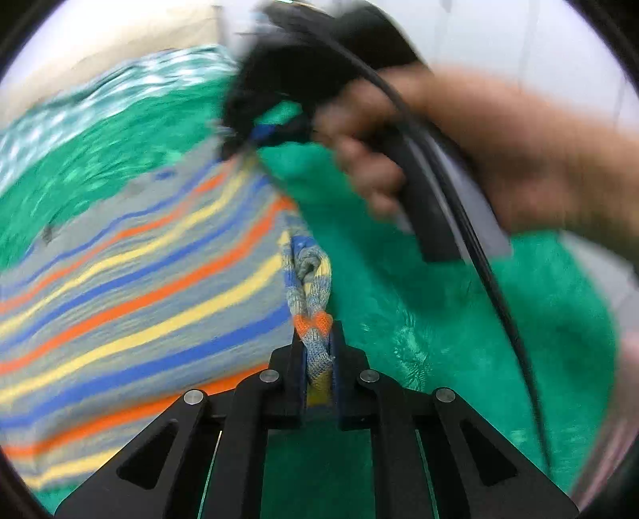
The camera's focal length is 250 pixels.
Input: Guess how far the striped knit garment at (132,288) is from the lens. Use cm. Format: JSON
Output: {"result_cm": 13.6}
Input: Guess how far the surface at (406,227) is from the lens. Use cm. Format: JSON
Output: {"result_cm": 9.9}
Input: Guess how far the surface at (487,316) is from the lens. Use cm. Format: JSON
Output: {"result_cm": 14.6}
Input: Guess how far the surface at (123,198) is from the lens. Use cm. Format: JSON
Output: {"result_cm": 19.0}
